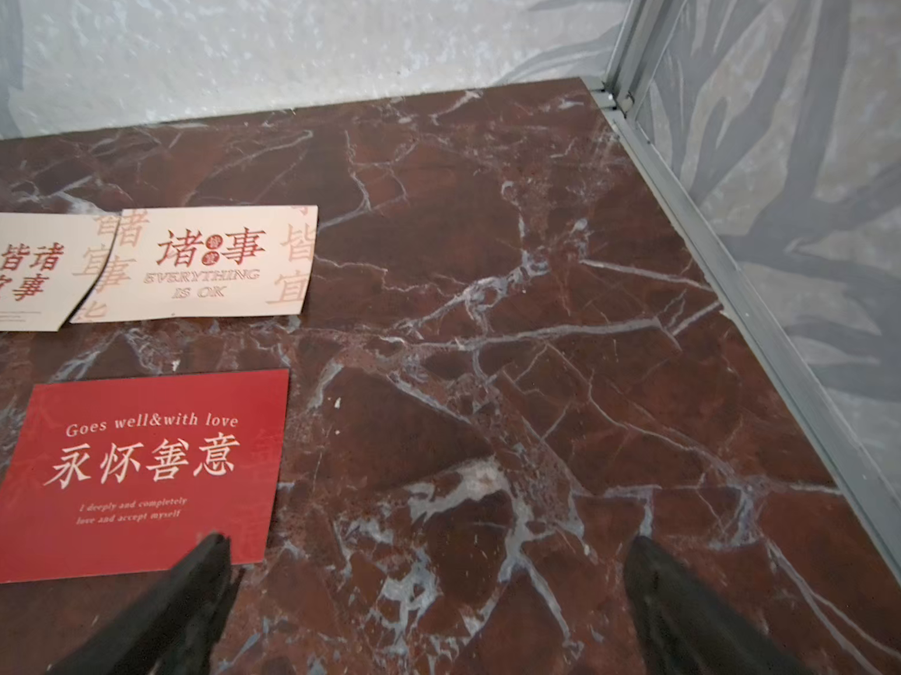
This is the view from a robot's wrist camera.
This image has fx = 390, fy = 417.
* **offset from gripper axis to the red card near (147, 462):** 149 mm left and 66 mm down
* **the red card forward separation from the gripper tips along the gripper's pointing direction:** 94 mm
